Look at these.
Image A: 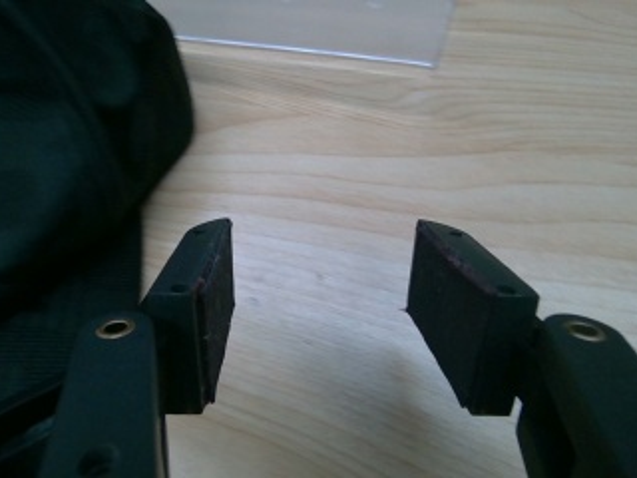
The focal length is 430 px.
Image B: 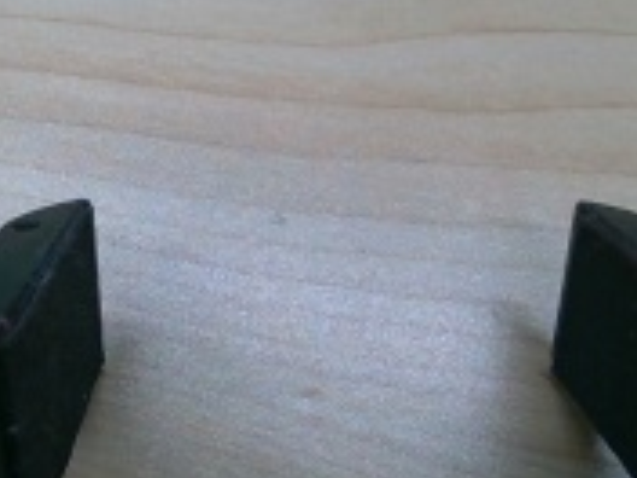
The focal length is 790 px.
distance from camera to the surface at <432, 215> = 12 cm
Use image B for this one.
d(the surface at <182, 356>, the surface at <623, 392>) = 5 cm
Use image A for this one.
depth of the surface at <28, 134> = 12 cm
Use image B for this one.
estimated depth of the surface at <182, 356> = 10 cm
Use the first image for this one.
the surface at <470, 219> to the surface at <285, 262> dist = 6 cm
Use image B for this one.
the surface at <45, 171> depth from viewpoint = 12 cm
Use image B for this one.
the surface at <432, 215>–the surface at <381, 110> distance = 2 cm
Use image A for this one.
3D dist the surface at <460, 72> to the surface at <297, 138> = 8 cm
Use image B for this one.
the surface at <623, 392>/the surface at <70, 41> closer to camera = the surface at <623, 392>
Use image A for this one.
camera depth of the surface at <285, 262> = 14 cm
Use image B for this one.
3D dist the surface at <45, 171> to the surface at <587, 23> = 9 cm
